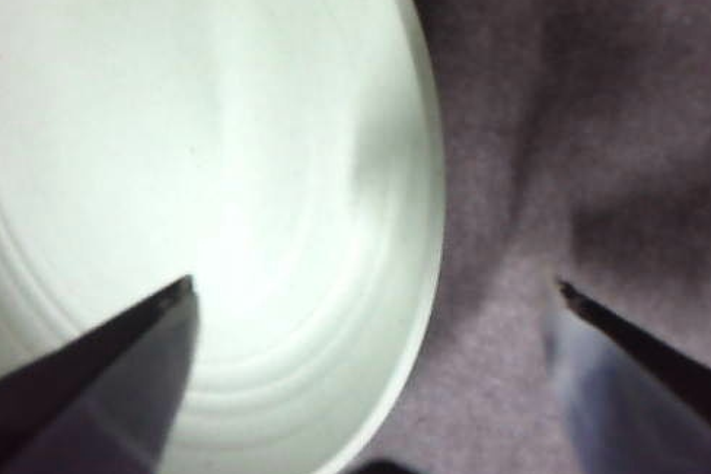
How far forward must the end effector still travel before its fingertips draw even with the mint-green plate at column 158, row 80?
5.5 cm
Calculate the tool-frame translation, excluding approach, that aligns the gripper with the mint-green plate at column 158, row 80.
5.6 cm to the left; 3.0 cm up
